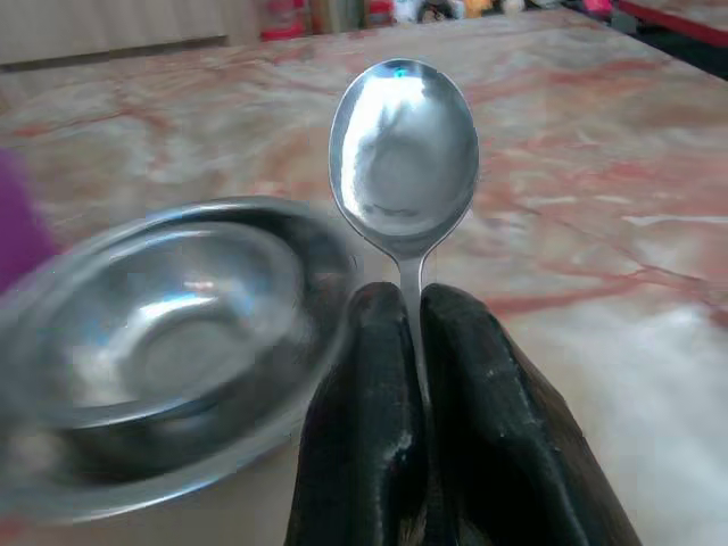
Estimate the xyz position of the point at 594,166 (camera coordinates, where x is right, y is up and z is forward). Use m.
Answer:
(0.177, 0.073, 0.343)

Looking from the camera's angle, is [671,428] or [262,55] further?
[262,55]

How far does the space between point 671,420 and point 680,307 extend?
0.232 ft

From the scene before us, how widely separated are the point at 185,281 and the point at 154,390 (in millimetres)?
61

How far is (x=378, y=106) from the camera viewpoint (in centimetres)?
12.5

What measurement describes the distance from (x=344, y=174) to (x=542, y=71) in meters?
0.503

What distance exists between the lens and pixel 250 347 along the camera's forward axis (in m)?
0.184

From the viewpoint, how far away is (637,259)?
0.840ft

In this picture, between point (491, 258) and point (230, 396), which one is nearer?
point (230, 396)

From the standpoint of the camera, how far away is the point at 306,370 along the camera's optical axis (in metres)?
0.172

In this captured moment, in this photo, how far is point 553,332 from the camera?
0.725 feet

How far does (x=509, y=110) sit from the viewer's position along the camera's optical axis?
1.466 ft

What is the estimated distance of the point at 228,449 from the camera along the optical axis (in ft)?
0.472

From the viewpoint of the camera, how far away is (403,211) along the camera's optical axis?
0.124 m

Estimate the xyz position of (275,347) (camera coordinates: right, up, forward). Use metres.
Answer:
(-0.034, -0.034, 0.183)

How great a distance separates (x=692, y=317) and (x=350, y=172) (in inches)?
7.68

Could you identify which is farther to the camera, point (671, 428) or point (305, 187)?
point (305, 187)
